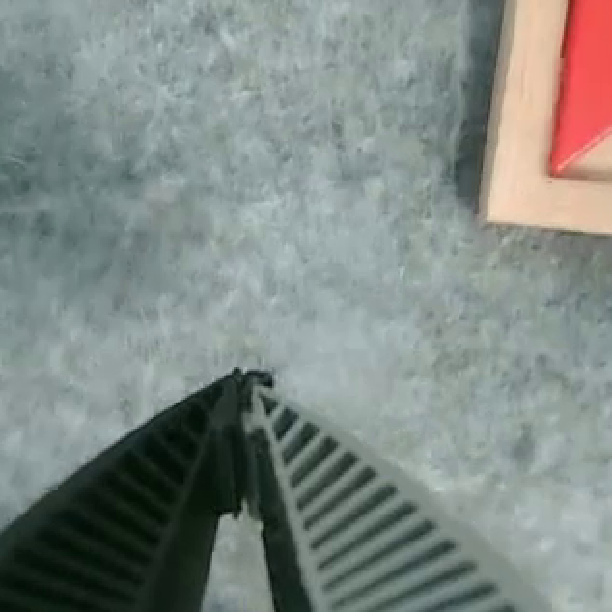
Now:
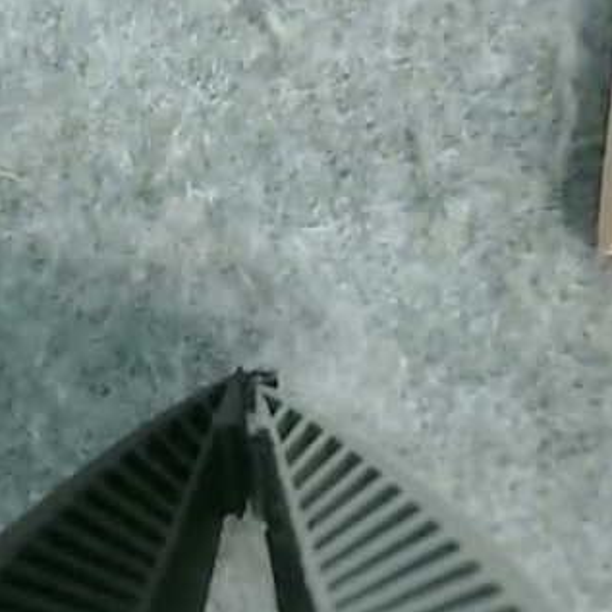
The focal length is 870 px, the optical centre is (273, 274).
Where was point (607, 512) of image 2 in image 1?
[480, 408]
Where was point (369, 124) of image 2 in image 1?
[305, 118]
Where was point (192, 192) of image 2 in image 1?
[165, 175]
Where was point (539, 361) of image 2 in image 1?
[435, 301]
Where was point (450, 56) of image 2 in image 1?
[368, 62]
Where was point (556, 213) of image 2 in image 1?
[449, 187]
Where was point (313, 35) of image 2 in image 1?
[257, 44]
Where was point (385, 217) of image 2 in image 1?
[318, 193]
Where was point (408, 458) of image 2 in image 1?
[336, 374]
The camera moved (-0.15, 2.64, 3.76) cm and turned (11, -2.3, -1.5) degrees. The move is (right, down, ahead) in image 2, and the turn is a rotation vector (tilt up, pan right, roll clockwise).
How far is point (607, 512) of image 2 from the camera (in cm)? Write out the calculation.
Match in image 1: (480, 408)
Lens distortion: small
Without the rotation = (480, 408) rotated by (-11, 2.3, 1.5) degrees = (523, 595)
Disparity in x = 523 - 607 = -84 px
Pixels from centre = 523 - 273 = 250 px
Depth = (focal length * move right - pixels from centre * move ahead) / disparity = (870 * (-0.15) - 250 * 3.76) / (-84) = (-130.5 - 940) / (-84) = -1070.5 / (-84) = 12.7 cm
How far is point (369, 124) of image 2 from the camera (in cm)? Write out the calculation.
Match in image 1: (305, 118)
Lens distortion: small
Without the rotation = (305, 118) rotated by (-11, 2.3, 1.5) degrees = (341, 288)
Disparity in y = 288 - 124 = 164 px
Pixels from centre = 288 - 274 = 14 px
Depth = (focal length * move down - pixels from centre * move ahead) / disparity = (870 * 2.64 - 14 * 3.76) / 164 = (2296.8 - 52.64) / 164 = 2244.16 / 164 = 13.7 cm
